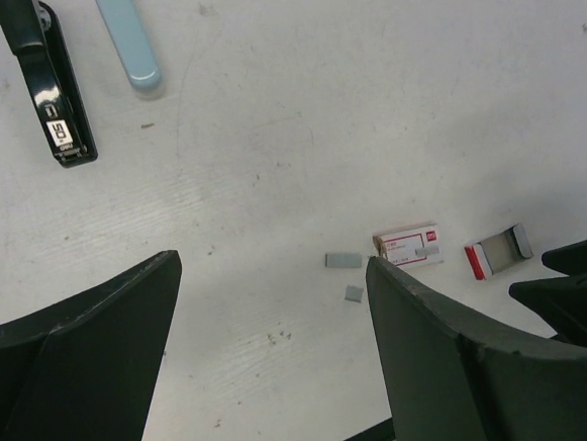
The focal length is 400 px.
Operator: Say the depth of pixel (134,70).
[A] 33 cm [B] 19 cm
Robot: [A] 33 cm
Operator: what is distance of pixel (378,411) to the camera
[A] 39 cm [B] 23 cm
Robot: [A] 39 cm
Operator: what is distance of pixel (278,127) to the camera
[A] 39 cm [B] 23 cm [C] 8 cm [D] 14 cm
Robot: [A] 39 cm
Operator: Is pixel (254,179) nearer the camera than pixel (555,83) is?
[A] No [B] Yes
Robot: [B] Yes
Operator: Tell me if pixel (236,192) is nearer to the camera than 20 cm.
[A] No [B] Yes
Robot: [A] No
